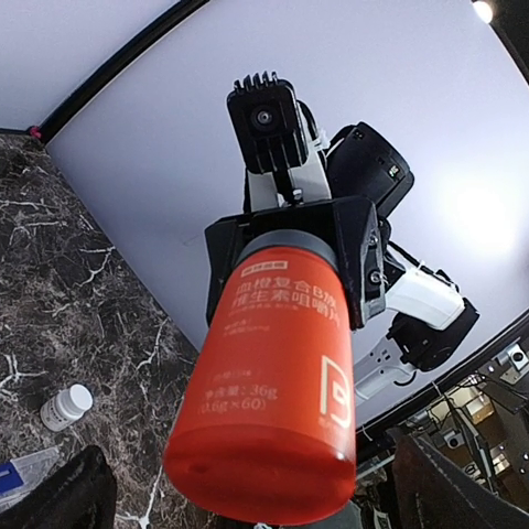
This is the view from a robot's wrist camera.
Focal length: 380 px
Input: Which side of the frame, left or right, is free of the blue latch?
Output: right
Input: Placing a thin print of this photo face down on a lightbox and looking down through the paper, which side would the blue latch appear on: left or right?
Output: right
